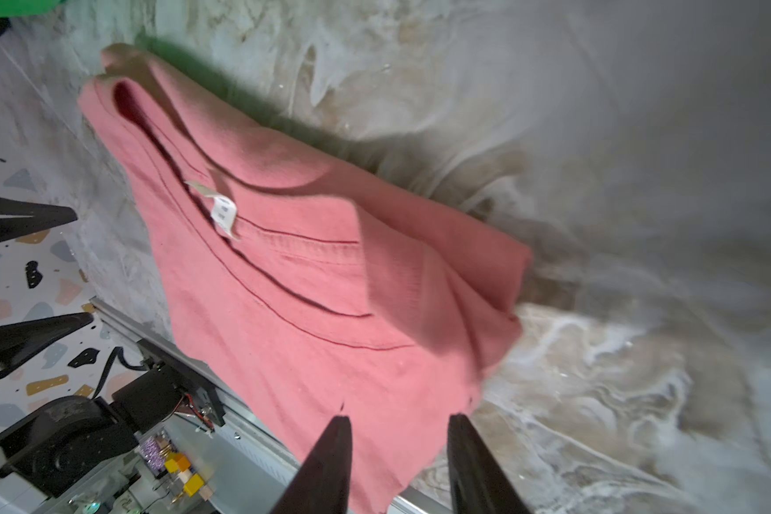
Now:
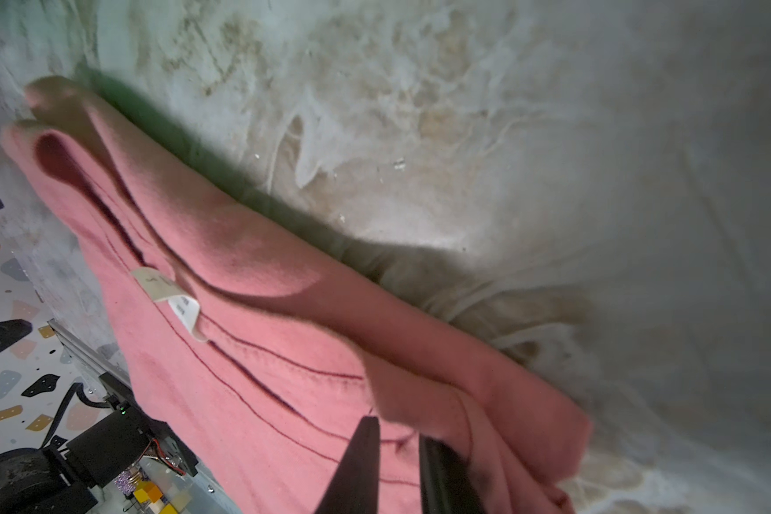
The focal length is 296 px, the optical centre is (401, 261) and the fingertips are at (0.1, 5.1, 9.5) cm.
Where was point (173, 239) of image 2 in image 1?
[218, 152]
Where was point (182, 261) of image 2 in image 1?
[224, 170]
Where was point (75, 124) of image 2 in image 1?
[139, 76]
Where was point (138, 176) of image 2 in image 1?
[190, 108]
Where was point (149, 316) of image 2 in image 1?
[190, 250]
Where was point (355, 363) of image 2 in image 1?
[353, 224]
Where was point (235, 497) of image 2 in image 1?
[262, 413]
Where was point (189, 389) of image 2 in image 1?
[223, 311]
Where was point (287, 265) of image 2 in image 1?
[305, 161]
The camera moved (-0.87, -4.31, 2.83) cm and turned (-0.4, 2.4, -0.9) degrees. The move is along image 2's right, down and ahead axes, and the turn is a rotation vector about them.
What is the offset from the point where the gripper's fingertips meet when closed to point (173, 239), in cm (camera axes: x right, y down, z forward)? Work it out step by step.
In image 1: (218, 152)
Lens distortion: small
Corrected for the turn = (218, 152) rotated by (0.4, -2.4, 0.9) degrees = (202, 144)
Disparity in y = 144 - 239 = -95 px
Pixels from centre = 144 - 261 = -117 px
Depth = (focal length × move down - pixels from centre × move ahead) / disparity = (296 × (-4.31) - (-117) × 2.83) / (-95) = (-1275.76 - (-331.11)) / (-95) = -944.65 / (-95) = 9.9 cm
Right of the camera = (x - centre x) × depth / focal length = (173 - 401) × 9.9 / 296 = -7.6 cm
Down from the camera = (y - centre y) × depth / focal length = (239 - 261) × 9.9 / 296 = -0.7 cm
Offset = (right, down, depth) - fingertips = (-7.6, -0.7, 9.9) - (0.1, 5.1, 9.5) = (-7.7, -5.8, 0.4) cm
Would the fingertips close on that exact spot? no
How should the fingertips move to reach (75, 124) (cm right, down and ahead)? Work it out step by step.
In image 1: (139, 76)
Lens distortion: small, but non-square pixels can throw off triangulation
Estimated depth ≈ 12.4 cm
Right of the camera ≈ -13.7 cm
Down from the camera ≈ -5.4 cm
Offset = (right, down, depth) - fingertips = (-13.7, -5.4, 12.4) - (0.1, 5.1, 9.5) = (-13.8, -10.5, 2.9) cm
Would the fingertips close on that exact spot? no
